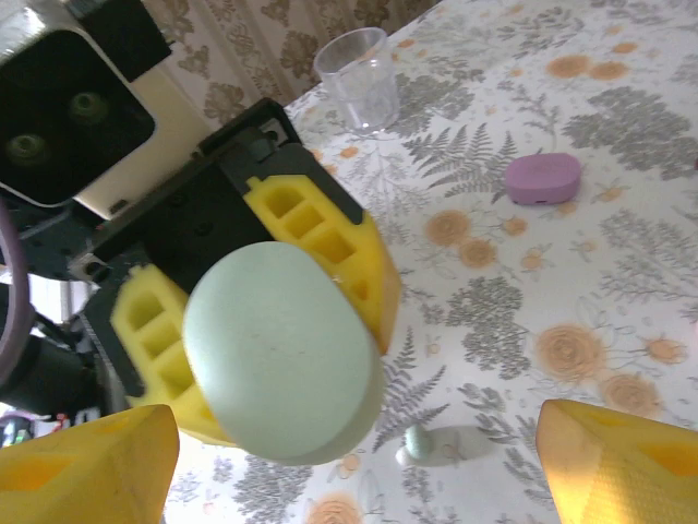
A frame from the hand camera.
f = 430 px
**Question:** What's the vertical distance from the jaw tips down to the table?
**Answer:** 20.8 cm

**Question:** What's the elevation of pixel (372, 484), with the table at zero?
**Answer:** 0.0 cm

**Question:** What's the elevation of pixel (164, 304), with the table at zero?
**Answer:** 21.7 cm

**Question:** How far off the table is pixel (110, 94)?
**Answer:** 26.3 cm

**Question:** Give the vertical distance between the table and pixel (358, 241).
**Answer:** 20.9 cm

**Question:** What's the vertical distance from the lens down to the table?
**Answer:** 29.8 cm

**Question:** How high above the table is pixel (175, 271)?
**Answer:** 20.3 cm

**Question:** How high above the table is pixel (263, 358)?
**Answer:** 22.0 cm

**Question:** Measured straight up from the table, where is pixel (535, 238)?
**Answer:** 0.0 cm

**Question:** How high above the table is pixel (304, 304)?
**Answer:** 22.1 cm

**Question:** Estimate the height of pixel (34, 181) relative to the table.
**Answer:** 25.7 cm

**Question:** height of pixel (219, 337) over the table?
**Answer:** 22.2 cm

